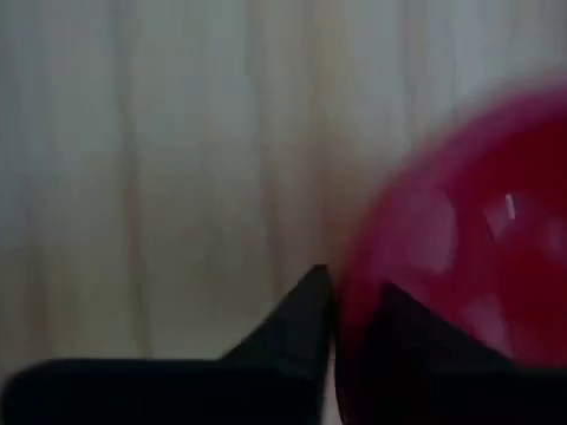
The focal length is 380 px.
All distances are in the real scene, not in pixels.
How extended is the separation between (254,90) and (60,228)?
0.219 ft

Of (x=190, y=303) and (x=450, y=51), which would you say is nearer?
(x=190, y=303)

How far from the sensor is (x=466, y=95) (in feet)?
0.48

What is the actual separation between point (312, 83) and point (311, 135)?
0.055ft

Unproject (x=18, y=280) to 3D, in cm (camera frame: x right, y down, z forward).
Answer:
(-6.9, 1.8, 10.3)

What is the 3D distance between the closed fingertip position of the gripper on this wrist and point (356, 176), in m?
0.04

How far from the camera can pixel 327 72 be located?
12.6cm

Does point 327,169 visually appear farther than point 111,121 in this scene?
Yes

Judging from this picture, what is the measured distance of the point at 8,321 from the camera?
10.3cm

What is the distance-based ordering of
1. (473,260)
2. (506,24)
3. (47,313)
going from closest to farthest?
(47,313) < (473,260) < (506,24)

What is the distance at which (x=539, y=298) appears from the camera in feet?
0.43

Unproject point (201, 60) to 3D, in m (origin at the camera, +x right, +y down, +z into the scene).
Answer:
(-0.024, -0.044, 0.114)

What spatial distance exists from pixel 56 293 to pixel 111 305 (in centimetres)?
1.4

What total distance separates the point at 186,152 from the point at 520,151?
0.331 feet

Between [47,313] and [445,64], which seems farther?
[445,64]

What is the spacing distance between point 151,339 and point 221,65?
0.08 m

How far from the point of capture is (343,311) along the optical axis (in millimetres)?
87

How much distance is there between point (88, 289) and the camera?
10.8cm

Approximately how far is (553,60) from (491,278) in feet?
0.34

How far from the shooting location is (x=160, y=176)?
112mm

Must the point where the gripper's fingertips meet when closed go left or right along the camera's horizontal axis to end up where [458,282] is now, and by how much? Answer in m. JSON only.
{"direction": "right", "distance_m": 0.042}

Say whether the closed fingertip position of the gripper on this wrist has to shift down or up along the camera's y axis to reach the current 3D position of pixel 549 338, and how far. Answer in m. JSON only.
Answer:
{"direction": "down", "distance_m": 0.026}

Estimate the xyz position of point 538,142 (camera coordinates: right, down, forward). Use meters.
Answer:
(0.077, -0.021, 0.113)

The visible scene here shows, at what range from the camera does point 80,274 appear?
107 mm

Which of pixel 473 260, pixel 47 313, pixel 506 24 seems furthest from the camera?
pixel 506 24

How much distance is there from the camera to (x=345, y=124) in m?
0.13

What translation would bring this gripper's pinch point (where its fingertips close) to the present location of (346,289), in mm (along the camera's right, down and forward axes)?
(-1, -1, -21)
